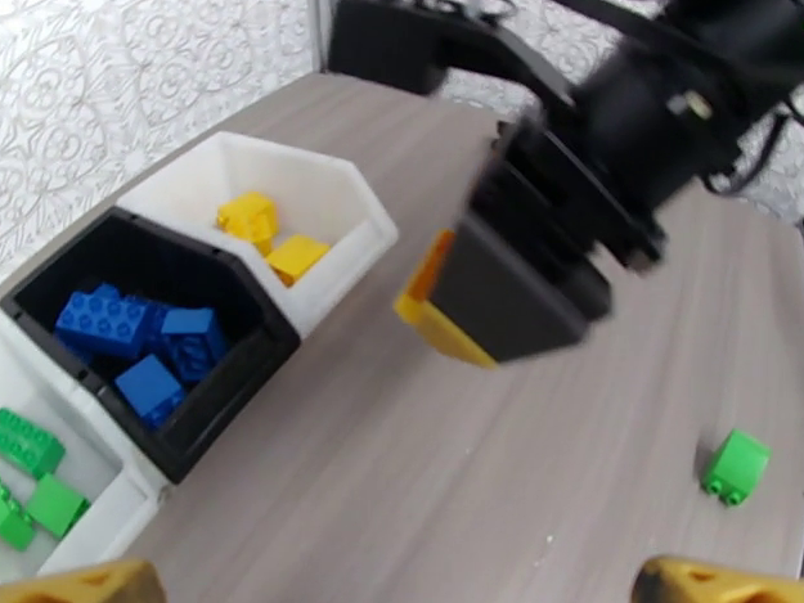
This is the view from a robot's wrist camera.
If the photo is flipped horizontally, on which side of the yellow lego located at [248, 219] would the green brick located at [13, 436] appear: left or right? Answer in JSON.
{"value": "right"}

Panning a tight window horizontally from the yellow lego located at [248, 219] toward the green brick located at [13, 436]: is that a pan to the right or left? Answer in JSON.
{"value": "left"}

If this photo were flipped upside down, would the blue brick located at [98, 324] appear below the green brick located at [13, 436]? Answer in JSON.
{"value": "yes"}

